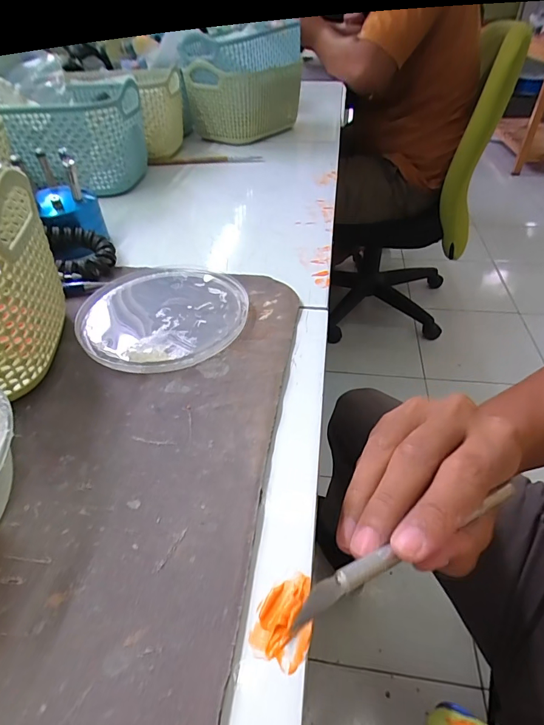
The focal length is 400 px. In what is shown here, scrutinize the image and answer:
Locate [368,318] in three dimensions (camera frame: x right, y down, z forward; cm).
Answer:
(34.8, -15.9, 144.3)

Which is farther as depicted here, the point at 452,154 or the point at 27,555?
the point at 452,154

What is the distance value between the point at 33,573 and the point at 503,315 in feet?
5.604

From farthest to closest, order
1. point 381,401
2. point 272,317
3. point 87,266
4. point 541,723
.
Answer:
point 381,401 > point 541,723 > point 87,266 > point 272,317

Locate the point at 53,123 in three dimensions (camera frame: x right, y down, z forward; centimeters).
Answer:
(-19.7, -21.6, 36.0)

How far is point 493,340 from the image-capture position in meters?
1.409

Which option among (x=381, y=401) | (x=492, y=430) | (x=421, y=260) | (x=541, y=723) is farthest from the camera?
(x=421, y=260)

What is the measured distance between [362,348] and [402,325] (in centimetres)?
19.6

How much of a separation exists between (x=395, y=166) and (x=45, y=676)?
4.033 feet

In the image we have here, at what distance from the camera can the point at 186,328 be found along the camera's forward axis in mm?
238

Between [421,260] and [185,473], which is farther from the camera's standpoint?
[421,260]

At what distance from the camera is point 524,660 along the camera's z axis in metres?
0.380

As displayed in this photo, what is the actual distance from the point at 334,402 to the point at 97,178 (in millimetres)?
1035

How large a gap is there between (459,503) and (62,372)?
207 millimetres

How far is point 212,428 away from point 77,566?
75mm

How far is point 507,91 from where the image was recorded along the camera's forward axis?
36.54 inches

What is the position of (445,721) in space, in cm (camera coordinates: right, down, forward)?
(8.3, 17.2, 19.1)

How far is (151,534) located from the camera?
0.153m

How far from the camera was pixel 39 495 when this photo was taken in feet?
0.544

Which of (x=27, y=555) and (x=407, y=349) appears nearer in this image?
(x=27, y=555)

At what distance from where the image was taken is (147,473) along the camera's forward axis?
172 millimetres

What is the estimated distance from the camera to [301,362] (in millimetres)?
226

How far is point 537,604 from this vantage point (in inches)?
15.76
